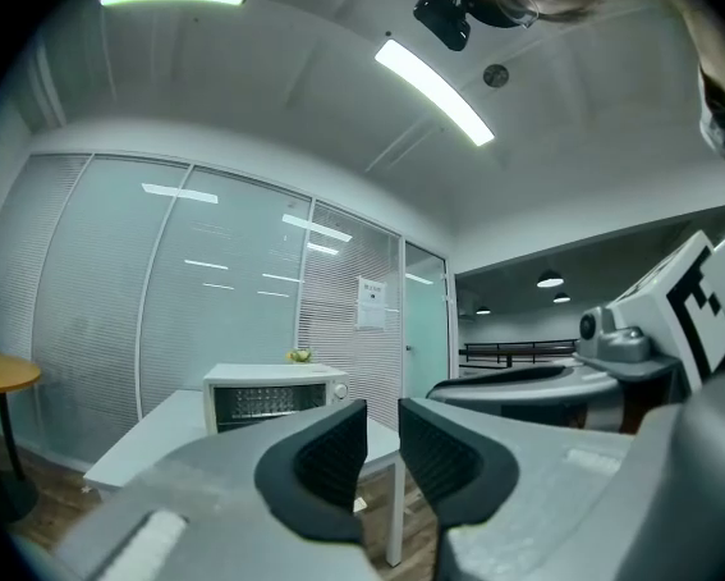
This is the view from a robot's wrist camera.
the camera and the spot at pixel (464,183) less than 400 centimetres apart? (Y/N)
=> Y
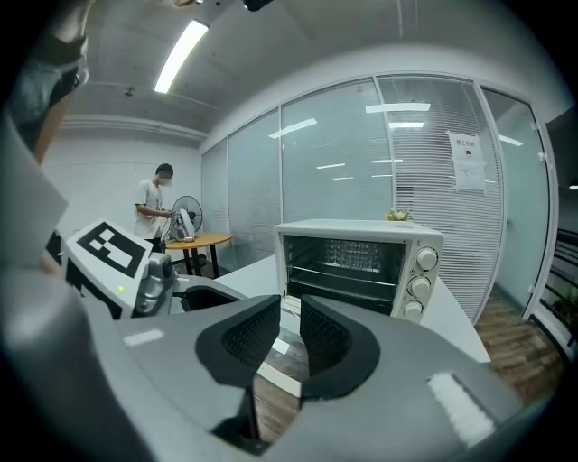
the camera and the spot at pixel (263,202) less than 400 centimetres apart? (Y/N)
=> Y
